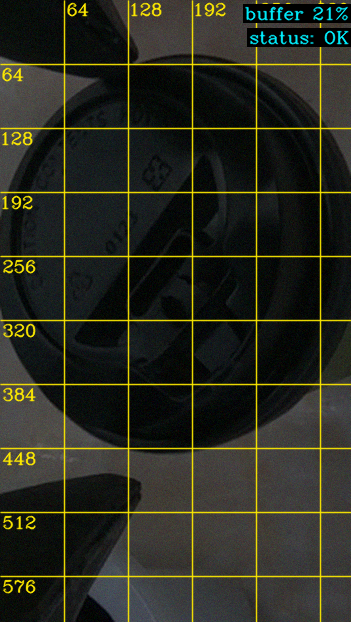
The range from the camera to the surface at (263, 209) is 12.0 cm.
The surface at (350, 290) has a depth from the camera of 13.0 cm.
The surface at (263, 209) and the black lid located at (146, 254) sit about 2.5 cm from each other.
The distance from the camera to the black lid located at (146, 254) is 13.1 cm.
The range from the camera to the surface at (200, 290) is 12.5 cm.
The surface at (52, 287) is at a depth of 14.2 cm.
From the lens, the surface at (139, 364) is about 13.1 cm away.
